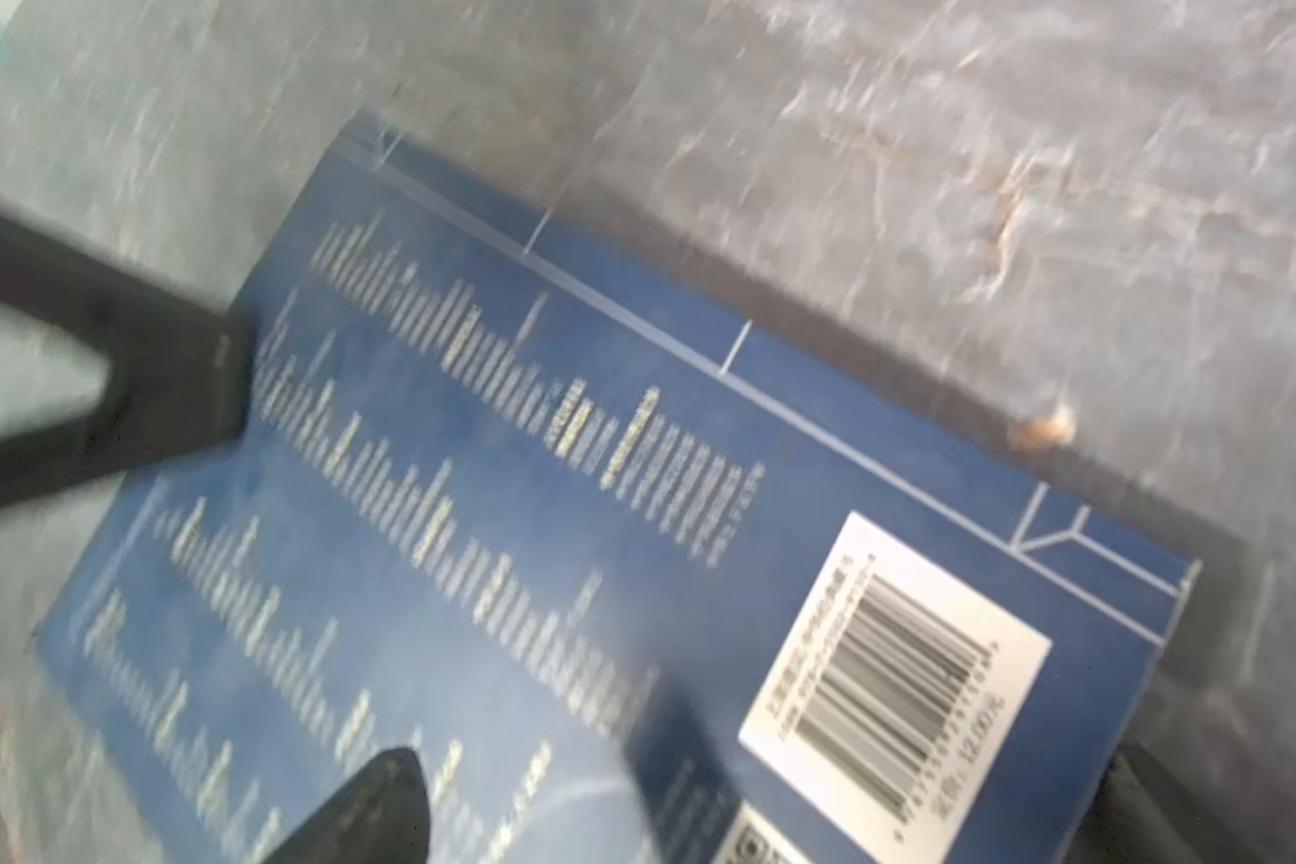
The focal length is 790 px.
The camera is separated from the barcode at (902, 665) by 10 cm.
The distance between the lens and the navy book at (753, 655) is 11 cm.
